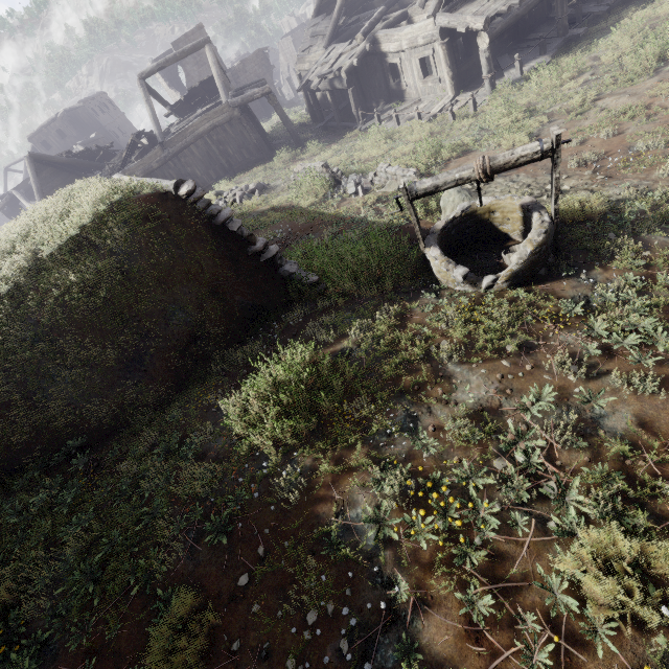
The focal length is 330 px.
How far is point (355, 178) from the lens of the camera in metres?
12.0

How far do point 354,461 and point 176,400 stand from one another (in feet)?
10.8

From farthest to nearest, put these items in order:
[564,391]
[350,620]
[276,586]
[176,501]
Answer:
[176,501] → [564,391] → [276,586] → [350,620]

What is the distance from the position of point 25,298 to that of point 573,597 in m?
7.85

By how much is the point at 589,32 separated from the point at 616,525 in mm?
21232

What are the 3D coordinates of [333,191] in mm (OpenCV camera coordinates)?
(-19, -5149, 12070)

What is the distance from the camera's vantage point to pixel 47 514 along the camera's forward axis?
14.3 ft

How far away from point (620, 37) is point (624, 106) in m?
6.73

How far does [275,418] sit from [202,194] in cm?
408

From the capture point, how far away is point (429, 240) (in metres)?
6.12

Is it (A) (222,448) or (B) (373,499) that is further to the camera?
(A) (222,448)

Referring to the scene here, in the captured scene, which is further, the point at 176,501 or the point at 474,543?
the point at 176,501

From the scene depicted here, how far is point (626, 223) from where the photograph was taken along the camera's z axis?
573cm

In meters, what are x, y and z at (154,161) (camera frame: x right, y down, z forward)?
(-10.65, -10.22, 19.77)

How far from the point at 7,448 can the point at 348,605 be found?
5694mm

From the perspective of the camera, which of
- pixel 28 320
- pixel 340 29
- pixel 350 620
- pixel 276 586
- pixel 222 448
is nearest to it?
pixel 350 620

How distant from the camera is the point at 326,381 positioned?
5.11 metres

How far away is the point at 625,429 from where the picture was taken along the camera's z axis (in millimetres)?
3389

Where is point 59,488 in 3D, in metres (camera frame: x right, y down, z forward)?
(-3.89, 2.18, 4.72)

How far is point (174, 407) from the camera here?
216 inches

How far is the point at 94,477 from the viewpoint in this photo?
4.85m

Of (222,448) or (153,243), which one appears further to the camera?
(153,243)

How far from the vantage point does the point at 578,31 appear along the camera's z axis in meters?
14.6
